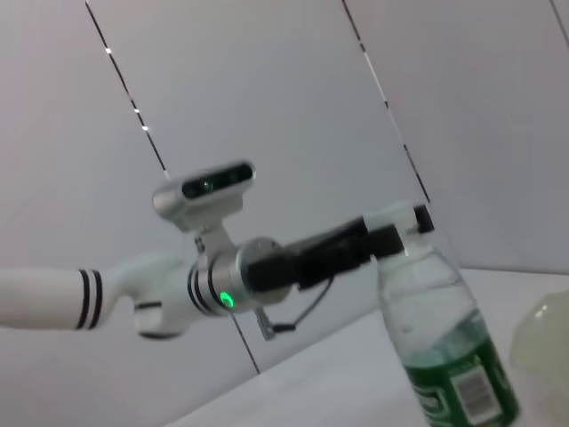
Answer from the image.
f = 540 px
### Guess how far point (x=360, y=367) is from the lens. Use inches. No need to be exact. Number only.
29

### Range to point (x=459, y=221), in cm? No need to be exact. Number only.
92

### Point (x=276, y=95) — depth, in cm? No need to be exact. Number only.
91

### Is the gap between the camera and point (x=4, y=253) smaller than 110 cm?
Yes.

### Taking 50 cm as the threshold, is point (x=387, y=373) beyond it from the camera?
Yes.

